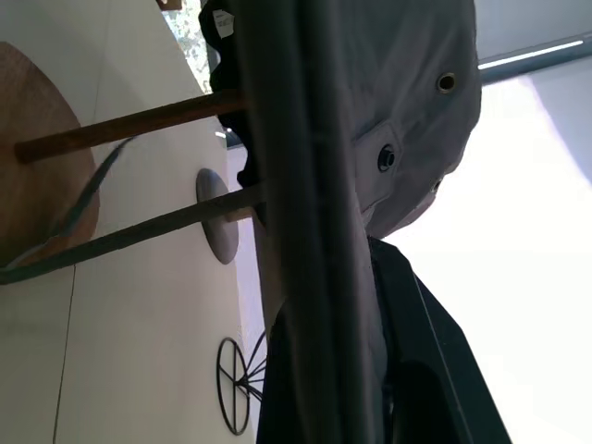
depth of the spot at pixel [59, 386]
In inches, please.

7.7

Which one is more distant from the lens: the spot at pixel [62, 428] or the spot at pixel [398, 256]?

spot at pixel [62, 428]

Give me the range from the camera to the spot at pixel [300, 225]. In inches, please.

2.1

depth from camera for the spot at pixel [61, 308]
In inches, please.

8.1

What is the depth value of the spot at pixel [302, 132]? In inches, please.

2.0

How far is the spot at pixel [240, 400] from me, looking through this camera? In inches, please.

18.5

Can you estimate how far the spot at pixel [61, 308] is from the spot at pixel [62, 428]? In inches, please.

2.5

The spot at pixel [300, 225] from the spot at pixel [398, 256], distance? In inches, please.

1.3

